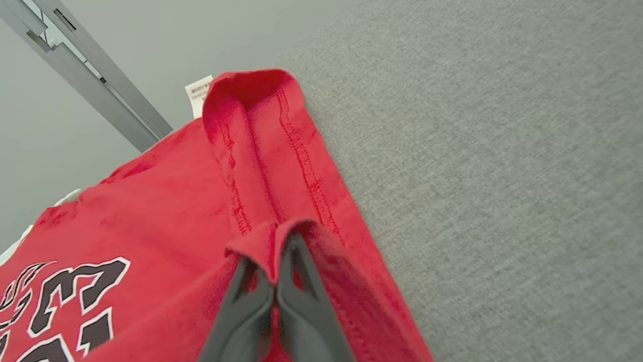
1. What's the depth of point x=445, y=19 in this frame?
26.2 cm or so.
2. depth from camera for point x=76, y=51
Estimated at 55.7 cm.
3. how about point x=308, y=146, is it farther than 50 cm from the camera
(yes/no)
No
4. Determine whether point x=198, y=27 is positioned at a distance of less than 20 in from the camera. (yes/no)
No
